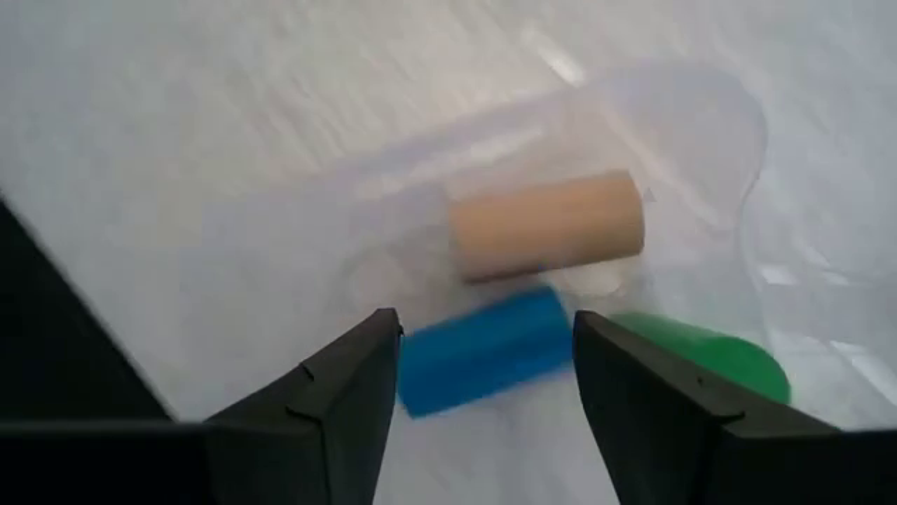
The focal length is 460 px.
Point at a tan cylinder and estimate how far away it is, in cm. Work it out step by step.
Position in the image: (568, 223)
Edge pixels: (457, 244), (641, 210)
Size in pixels = √((641 − 457)² + (244 − 210)²) = 187 px
Physical size ≈ 5.9 cm
Distance = focal length × physical size / size in pixels = 460 × 5.9 / 187 = 14.5 cm
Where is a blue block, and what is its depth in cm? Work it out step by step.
Position in the image: (487, 349)
Edge pixels: (469, 315), (496, 390)
Size in pixels = √((496 − 469)² + (390 − 315)²) = 80 px
Physical size ≈ 2.5 cm
Distance = focal length × physical size / size in pixels = 460 × 2.5 / 80 = 14.4 cm
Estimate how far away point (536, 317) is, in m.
0.145
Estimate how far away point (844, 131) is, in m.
0.165
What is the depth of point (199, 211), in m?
0.193
